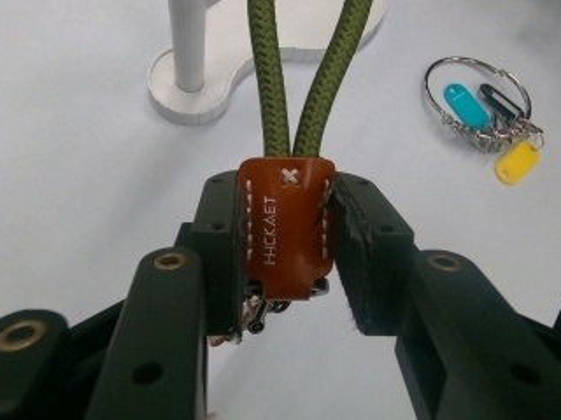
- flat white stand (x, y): 193,83
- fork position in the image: fork not found
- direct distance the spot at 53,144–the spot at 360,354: 24.7 cm
